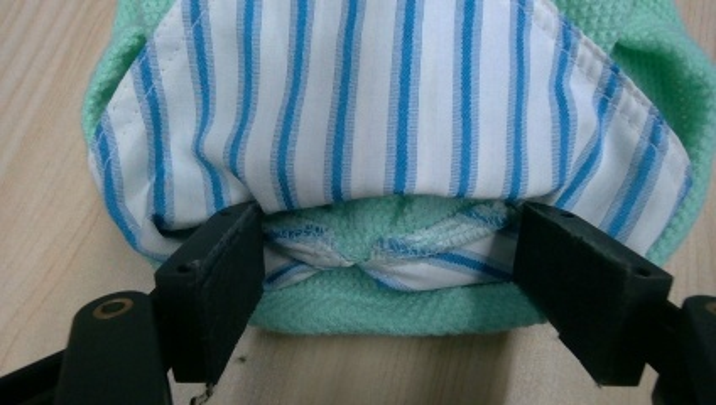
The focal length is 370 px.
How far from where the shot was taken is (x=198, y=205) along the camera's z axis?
0.085m

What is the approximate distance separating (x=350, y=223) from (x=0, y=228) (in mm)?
107

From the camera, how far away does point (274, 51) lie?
0.262 feet

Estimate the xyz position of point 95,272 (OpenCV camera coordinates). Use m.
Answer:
(-0.077, 0.020, 0.106)

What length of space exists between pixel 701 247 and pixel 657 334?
72 millimetres

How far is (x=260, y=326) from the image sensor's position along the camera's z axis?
10.1cm

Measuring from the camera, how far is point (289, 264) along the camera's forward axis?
0.295 ft

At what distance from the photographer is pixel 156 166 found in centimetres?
8.5

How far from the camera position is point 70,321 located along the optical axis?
0.339 ft

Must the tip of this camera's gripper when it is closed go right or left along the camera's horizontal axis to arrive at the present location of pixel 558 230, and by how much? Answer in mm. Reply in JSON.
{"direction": "right", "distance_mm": 31}

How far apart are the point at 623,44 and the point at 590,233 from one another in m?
0.052

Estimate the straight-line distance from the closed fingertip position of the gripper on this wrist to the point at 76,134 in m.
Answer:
0.103

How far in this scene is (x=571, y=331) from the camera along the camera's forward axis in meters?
0.073

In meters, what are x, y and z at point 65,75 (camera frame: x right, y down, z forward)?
(-0.096, -0.042, 0.119)

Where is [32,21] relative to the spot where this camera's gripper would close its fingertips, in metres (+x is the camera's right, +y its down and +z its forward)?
(-0.119, -0.069, 0.010)

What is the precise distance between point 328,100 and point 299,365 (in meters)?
0.072

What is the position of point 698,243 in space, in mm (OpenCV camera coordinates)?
(102, 12, 109)

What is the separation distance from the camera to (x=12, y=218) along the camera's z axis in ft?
0.358

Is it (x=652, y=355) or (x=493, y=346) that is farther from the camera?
(x=493, y=346)

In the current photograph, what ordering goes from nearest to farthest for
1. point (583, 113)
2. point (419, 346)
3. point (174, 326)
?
1. point (174, 326)
2. point (583, 113)
3. point (419, 346)

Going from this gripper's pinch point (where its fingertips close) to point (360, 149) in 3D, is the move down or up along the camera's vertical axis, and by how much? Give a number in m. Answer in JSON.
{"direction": "up", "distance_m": 0.019}

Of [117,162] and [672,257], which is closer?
[117,162]

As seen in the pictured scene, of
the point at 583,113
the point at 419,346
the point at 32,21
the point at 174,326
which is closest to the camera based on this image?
the point at 174,326

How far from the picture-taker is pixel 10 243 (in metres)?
0.108

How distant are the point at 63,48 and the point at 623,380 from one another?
17.7cm

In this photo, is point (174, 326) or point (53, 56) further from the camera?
point (53, 56)

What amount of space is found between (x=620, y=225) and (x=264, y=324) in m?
0.093
